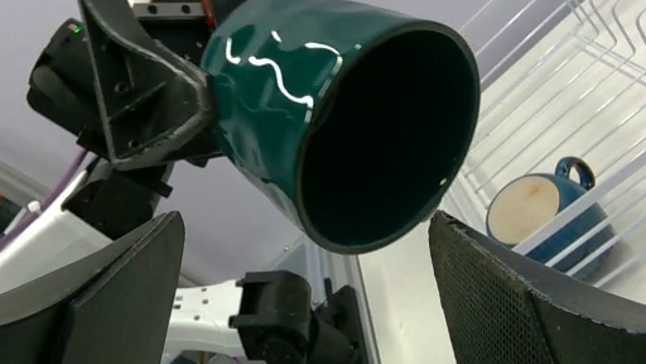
Holding the dark green mug in place, would the gripper need a rightward shift to come in line with it? Format: JSON
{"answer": true}

Can you tell me which way the gripper should slide sideways to line up with the light blue cup? Format: JSON
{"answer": "right"}

quick one: in the image, would the dark green mug go down or up to get to the light blue cup? Format: JSON
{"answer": "down"}

